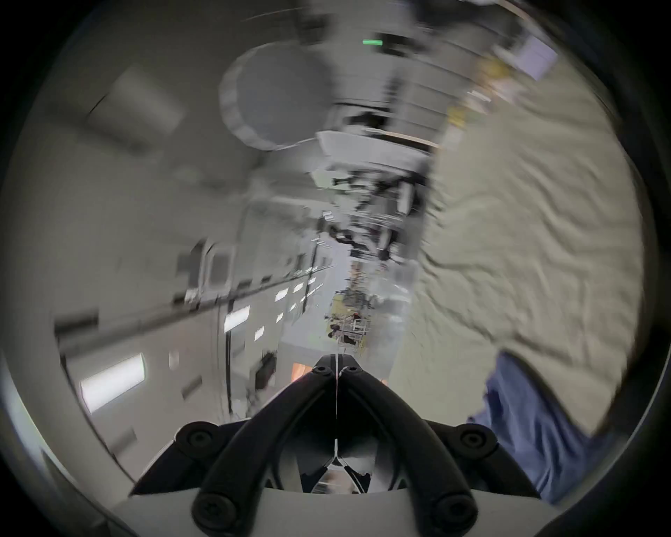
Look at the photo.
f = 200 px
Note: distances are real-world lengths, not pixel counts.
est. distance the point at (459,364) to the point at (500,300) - 0.25 meters
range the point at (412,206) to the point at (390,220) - 1.10 meters
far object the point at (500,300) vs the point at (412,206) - the point at (412,206)
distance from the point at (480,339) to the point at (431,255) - 0.58 meters
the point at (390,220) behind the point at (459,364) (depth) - 3.66 meters
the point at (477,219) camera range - 0.54 meters
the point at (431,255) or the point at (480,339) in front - the point at (480,339)
